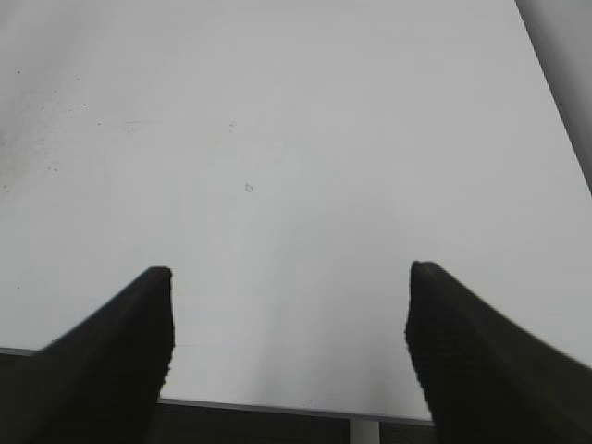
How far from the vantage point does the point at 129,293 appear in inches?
3.93

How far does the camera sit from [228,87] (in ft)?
1.614

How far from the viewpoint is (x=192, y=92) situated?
19.06 inches

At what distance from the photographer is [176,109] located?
468 millimetres

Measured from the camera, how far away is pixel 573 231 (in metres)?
0.399

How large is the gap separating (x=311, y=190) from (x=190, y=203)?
10.9 cm

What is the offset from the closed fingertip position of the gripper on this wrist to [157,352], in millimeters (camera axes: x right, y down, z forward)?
(-31, 9, -15)

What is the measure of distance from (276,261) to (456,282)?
27.4cm

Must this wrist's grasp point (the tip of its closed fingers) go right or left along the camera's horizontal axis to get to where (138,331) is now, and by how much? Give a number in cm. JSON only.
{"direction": "left", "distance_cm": 3.2}

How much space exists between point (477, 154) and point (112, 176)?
34.8 centimetres

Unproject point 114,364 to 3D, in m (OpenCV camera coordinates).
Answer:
(-0.034, 0.029, 0.084)

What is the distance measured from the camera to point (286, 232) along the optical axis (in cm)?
38.8

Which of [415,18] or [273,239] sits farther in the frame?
[415,18]

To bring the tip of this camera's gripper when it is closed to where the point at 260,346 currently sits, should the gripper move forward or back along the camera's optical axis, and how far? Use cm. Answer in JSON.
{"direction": "forward", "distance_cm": 21.1}

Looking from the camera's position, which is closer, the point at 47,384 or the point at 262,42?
the point at 47,384

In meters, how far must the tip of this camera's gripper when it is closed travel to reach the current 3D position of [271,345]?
0.226

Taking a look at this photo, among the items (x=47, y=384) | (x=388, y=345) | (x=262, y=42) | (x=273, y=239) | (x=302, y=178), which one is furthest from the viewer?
(x=262, y=42)

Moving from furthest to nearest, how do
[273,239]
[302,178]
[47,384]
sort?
1. [302,178]
2. [273,239]
3. [47,384]

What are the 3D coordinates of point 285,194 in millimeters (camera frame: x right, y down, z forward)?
(-12, -9, 411)

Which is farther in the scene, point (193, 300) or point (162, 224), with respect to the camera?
point (162, 224)

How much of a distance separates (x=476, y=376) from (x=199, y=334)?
0.919 feet

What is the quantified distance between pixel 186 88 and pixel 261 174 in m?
0.142

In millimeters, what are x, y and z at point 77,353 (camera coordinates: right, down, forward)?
(-38, 26, 79)

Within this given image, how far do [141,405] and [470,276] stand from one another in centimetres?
32.4

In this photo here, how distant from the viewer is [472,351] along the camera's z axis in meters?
0.085

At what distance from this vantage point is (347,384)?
31.9 centimetres

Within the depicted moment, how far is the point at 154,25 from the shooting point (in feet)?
1.794
